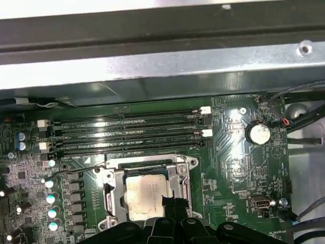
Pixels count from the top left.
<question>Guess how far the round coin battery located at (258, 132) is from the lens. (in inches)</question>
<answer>approx. 8.2 in</answer>
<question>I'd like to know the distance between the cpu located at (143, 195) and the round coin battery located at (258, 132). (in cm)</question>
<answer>approx. 12.7 cm</answer>
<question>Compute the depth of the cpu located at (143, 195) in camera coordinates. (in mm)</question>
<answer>approx. 202 mm</answer>
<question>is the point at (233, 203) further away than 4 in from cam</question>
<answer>yes</answer>
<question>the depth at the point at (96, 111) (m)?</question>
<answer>approx. 0.208 m</answer>
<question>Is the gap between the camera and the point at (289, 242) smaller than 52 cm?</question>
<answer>yes</answer>
